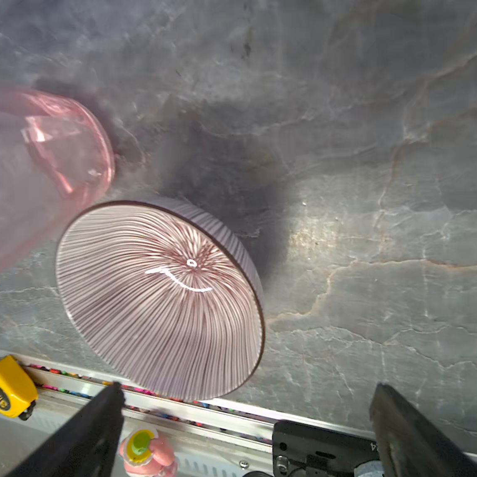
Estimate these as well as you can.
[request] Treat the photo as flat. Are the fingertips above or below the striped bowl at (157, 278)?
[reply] Below.
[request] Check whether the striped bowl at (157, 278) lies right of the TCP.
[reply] Nope.
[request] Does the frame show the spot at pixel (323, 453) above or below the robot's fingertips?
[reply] Below.
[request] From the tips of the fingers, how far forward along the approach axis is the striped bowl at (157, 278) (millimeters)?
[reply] 92 mm.
